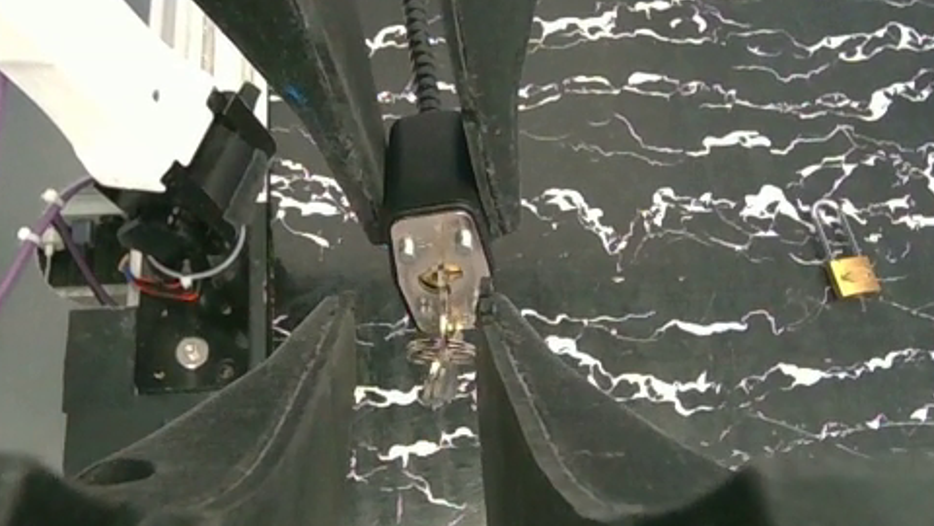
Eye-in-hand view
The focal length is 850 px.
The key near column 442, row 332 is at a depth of 6.3 inches.
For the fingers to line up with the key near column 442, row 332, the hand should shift 0.2 inches to the right.
